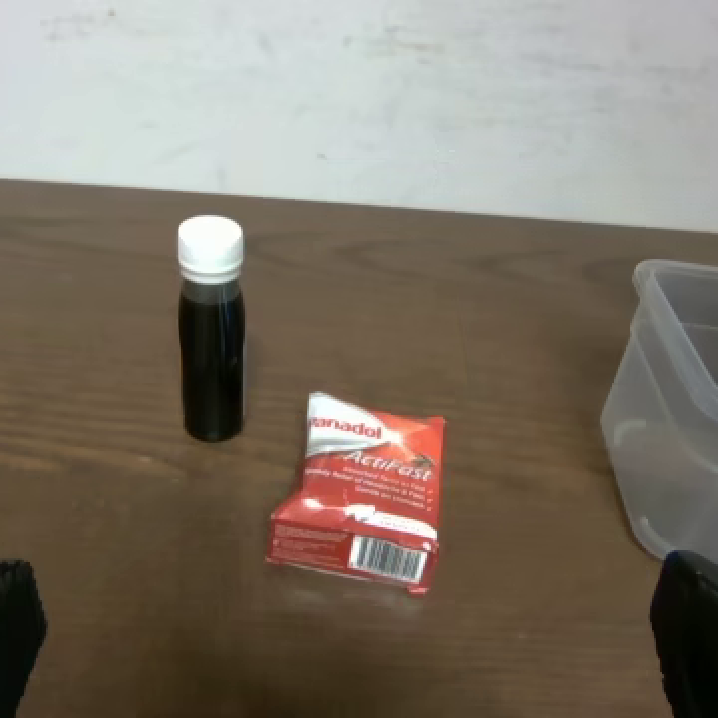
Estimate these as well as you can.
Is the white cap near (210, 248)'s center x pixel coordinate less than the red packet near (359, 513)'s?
yes
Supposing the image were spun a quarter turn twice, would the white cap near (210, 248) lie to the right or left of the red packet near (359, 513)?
right
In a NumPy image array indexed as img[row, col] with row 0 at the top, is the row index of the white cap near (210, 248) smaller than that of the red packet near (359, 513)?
yes
